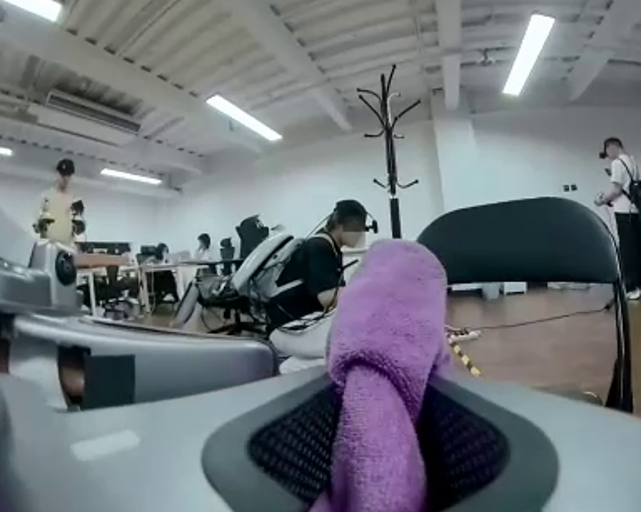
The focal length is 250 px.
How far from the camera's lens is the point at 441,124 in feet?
9.51

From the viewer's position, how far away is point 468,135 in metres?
2.75

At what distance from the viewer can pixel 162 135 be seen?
12.827 ft

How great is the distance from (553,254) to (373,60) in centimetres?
304.2

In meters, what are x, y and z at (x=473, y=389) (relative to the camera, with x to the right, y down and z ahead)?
(0.046, 0.044, 0.065)

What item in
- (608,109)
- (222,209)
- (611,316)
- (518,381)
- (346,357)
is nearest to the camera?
(346,357)

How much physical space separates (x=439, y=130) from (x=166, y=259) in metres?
4.68

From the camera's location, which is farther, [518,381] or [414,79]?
[414,79]

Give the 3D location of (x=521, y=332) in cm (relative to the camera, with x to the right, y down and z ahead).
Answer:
(140.3, 58.9, 140.2)

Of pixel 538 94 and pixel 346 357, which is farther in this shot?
pixel 538 94

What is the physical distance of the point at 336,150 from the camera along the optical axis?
3659 millimetres

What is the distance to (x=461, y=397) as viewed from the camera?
0.06m

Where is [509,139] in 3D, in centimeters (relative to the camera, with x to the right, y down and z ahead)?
(248.1, -160.1, 255.3)

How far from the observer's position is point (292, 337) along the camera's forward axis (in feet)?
4.24

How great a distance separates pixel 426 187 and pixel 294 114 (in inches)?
88.42

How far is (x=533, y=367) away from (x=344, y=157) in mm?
3457

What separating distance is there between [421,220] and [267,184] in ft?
8.44

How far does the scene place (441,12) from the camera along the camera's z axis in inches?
56.23

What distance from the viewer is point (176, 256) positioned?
4123mm

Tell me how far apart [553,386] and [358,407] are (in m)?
1.34

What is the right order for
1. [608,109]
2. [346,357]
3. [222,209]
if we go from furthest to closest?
1. [222,209]
2. [608,109]
3. [346,357]

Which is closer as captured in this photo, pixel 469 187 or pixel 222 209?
pixel 469 187

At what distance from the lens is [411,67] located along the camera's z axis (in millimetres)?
2450
